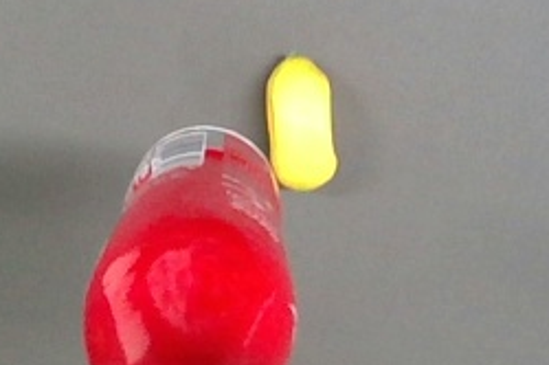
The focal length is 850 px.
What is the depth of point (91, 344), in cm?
18.4
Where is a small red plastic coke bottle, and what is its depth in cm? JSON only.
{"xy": [192, 304], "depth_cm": 17.4}
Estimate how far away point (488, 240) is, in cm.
59.2
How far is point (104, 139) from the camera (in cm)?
57.3
